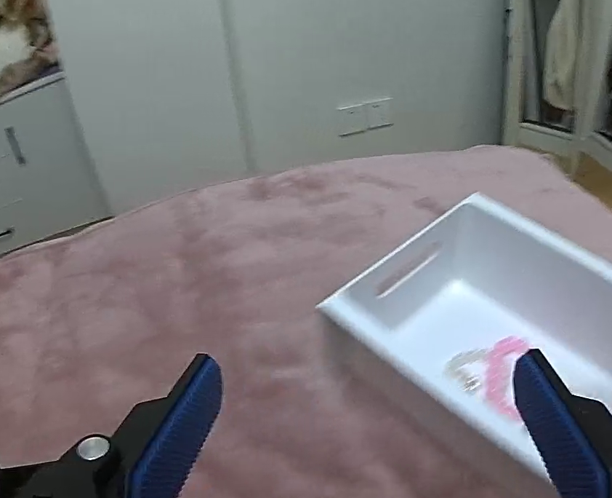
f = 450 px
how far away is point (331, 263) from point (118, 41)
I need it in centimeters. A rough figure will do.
Around 74 centimeters.
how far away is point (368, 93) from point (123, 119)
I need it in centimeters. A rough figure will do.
Around 69 centimeters.
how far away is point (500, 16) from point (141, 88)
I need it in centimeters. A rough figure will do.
Around 107 centimeters.
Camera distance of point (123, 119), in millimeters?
Maybe 949 millimeters.
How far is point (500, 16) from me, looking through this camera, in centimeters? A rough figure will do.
It's roughly 116 centimeters from the lens.
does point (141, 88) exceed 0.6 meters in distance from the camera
yes
